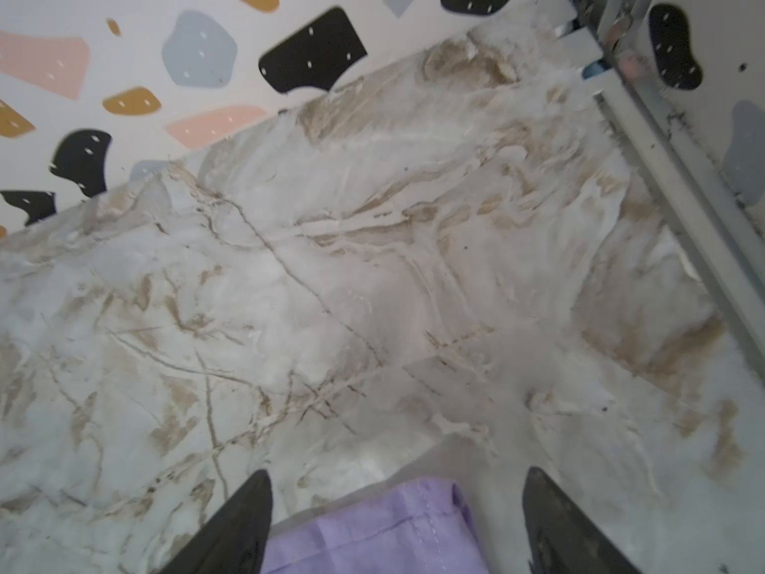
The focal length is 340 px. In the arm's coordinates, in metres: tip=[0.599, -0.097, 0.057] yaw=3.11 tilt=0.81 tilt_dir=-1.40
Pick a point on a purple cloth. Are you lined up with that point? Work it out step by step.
Purple cloth: pixel (393, 545)
Where the gripper would land, going straight down: (412, 469)
Offset right in the image ≈ -0.008 m
Offset up in the image ≈ -0.023 m
Image right, in the arm's axes = (cos(yaw), sin(yaw)) = (cos(3.11), sin(3.11)) = (-1.000, 0.032)
Image up, in the arm's axes = (-sin(yaw), cos(yaw)) = (-0.032, -1.000)
Move = offset right × image right + offset up × image up = -0.008 × (-1.000, 0.032) + (-0.023) × (-0.032, -1.000) = (0.009, 0.023) m
Goal = tip + move = (0.599, -0.097) + (0.009, 0.023) = (0.608, -0.074) m
Length of the move = √(0.009² + 0.023²) = 0.025 m
Lined up (within 0.02 m)? 0.025 ≥ 0.02, so no
